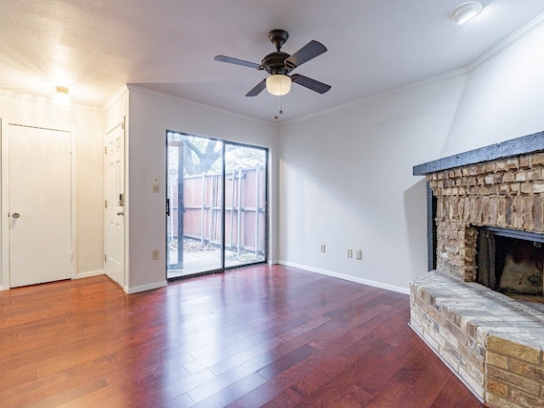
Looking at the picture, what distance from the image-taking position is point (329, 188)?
4.19 metres

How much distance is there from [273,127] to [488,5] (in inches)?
134

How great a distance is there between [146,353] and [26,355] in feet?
2.81

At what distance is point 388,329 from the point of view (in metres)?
2.44

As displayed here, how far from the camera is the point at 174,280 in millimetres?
3952

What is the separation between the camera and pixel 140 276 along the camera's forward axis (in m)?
3.53

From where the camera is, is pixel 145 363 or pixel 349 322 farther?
pixel 349 322

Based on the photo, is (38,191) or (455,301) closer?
(455,301)

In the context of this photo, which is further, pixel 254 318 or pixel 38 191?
pixel 38 191

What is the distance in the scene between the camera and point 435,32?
223cm

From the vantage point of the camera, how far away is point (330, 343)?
2219 millimetres

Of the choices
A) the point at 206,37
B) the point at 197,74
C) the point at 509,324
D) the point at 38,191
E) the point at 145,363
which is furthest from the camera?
the point at 38,191

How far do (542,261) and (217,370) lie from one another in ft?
8.68

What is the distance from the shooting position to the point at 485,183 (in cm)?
210

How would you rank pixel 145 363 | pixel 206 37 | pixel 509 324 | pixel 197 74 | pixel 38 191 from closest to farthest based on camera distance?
pixel 509 324 < pixel 145 363 < pixel 206 37 < pixel 197 74 < pixel 38 191

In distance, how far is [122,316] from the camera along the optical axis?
9.08 feet

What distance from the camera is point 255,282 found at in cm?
387

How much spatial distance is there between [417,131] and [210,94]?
8.47 ft

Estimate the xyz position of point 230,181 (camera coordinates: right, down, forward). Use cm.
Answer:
(-67, -38, 467)

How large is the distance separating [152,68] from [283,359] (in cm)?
298

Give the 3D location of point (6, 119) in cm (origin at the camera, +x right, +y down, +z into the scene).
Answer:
(-331, -105, 364)

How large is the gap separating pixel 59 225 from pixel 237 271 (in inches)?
101

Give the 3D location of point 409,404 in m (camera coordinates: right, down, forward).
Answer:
(0.77, 1.12, 1.55)
